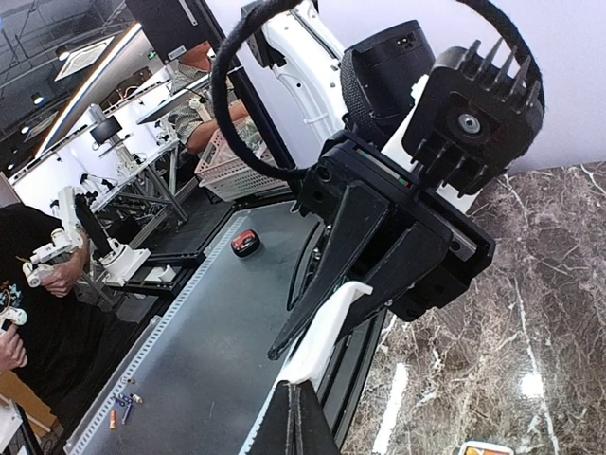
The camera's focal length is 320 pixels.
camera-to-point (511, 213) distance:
44.9 cm
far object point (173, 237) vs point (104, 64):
point (104, 64)
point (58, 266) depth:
74.3 cm
